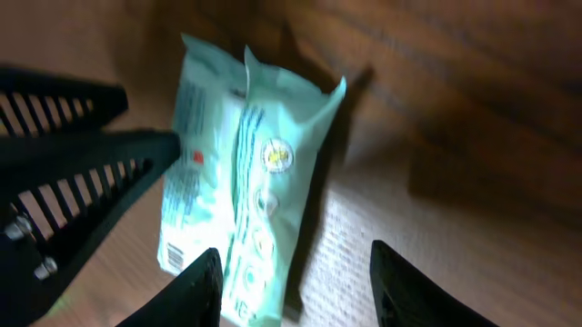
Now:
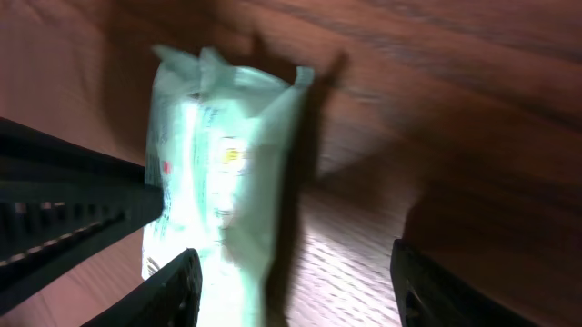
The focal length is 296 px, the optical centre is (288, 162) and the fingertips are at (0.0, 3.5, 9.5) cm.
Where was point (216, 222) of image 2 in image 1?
[249, 213]
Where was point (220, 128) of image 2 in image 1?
[267, 129]
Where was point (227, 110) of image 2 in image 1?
[270, 113]
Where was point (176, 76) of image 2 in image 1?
[207, 69]
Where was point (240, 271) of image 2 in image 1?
[272, 255]
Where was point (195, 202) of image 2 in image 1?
[230, 193]
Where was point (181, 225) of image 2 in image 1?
[208, 213]
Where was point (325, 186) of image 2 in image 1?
[350, 174]
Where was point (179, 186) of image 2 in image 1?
[212, 177]
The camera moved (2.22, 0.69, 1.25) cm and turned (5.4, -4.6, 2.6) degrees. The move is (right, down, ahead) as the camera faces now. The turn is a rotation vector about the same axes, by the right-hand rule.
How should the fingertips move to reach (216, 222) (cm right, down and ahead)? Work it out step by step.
In image 1: (249, 213)
Lens distortion: small
Without the rotation = (249, 213) rotated by (-5.4, 4.6, -2.6) degrees = (275, 243)
Parallax in x = 275 − 216 = 59 px
Pixels from centre = 275 − 288 = -13 px
Depth = (focal length × move right − pixels from centre × move ahead) / parallax = (296 × 2.22 − (-13) × 1.25) / 59 = (657.12 − (-16.25)) / 59 = 673.37 / 59 = 11.4 cm
Right of the camera = (x − centre x) × depth / focal length = (216 − 288) × 11.4 / 296 = -2.8 cm
Down from the camera = (y − centre y) × depth / focal length = (222 − 162) × 11.4 / 296 = 2.3 cm
Offset = (right, down, depth) − fingertips = (-2.8, 2.3, 11.4) − (0.0, 3.5, 9.5) = (-2.8, -1.2, 1.9) cm
Between the fingers? no
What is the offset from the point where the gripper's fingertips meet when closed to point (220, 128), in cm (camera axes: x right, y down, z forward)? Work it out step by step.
In image 1: (267, 129)
Lens distortion: small
Without the rotation = (267, 129) rotated by (-5.4, 4.6, -2.6) degrees = (290, 158)
Parallax in x = 290 − 220 = 70 px
Pixels from centre = 290 − 288 = 2 px
Depth = (focal length × move right − pixels from centre × move ahead) / parallax = (296 × 2.22 − 2 × 1.25) / 70 = (657.12 − 2.5) / 70 = 654.62 / 70 = 9.4 cm
Right of the camera = (x − centre x) × depth / focal length = (220 − 288) × 9.4 / 296 = -2.2 cm
Down from the camera = (y − centre y) × depth / focal length = (128 − 162) × 9.4 / 296 = -1.1 cm
Offset = (right, down, depth) − fingertips = (-2.2, -1.1, 9.4) − (0.0, 3.5, 9.5) = (-2.2, -4.6, -0.1) cm
Between the fingers? no
